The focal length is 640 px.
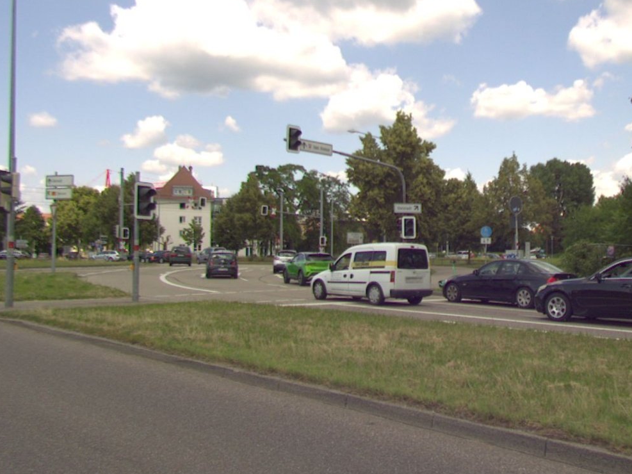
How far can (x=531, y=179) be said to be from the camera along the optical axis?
1936 inches

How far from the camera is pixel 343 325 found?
1084 cm

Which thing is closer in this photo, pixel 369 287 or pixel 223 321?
pixel 223 321

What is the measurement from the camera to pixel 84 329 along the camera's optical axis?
1087cm

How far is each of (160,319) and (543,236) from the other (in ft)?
139

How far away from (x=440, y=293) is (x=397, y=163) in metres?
25.3

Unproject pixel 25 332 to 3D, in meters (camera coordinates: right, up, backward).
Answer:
(-4.87, -1.59, -11.97)

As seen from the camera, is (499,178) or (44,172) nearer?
(44,172)

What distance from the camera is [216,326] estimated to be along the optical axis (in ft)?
36.3

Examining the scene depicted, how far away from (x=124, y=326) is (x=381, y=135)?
31027 mm

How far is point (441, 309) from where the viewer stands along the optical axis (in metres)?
17.5

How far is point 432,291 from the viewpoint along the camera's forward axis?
1717cm

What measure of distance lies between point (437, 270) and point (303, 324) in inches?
278

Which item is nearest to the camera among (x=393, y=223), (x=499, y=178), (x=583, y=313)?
(x=583, y=313)

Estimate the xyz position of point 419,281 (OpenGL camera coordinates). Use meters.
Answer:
(2.79, -1.16, -16.87)

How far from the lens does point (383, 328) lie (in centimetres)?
1000

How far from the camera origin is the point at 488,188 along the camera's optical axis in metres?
51.6

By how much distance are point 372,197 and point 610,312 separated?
2614 centimetres

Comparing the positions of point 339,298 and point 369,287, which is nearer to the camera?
point 369,287

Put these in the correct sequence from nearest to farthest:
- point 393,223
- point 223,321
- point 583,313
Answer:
point 223,321 < point 583,313 < point 393,223

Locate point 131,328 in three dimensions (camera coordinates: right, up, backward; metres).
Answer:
(-2.80, -1.38, -10.59)

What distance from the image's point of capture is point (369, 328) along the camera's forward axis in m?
10.5

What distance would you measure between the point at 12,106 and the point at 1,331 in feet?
39.2
